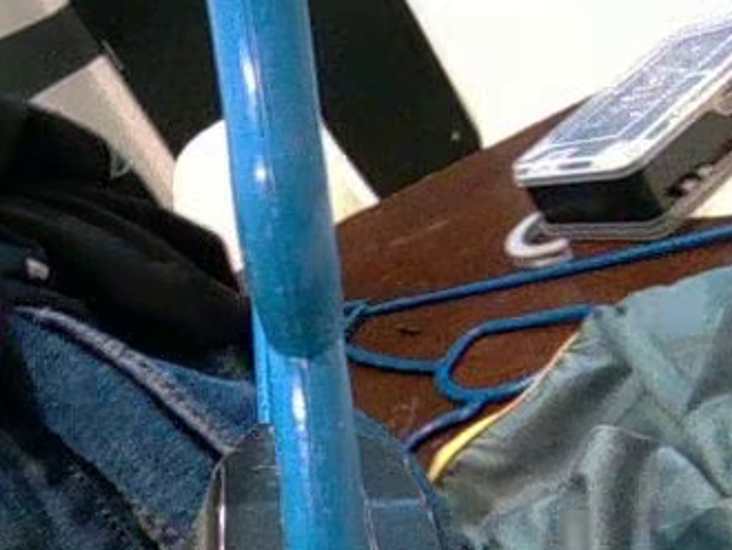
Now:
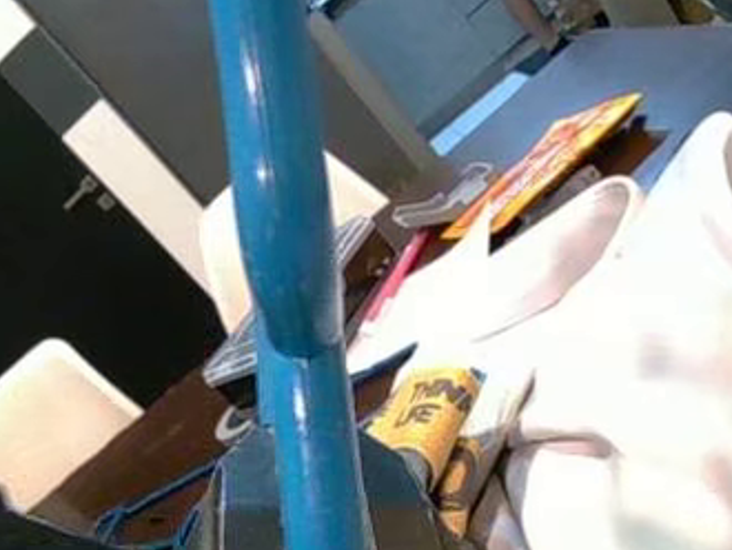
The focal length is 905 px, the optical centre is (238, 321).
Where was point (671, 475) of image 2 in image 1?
out of view
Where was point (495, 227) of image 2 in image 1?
out of view
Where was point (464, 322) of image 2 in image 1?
out of view
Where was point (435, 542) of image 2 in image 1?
on the gripper
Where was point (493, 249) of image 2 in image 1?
out of view
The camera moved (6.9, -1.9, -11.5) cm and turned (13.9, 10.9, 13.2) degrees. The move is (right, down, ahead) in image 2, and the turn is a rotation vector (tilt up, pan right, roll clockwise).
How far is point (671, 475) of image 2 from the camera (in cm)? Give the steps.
Match in image 1: out of view, so can't triangulate
Depth ≈ 19.7 cm
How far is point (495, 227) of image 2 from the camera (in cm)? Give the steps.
Match in image 1: out of view, so can't triangulate
Depth ≈ 51.6 cm
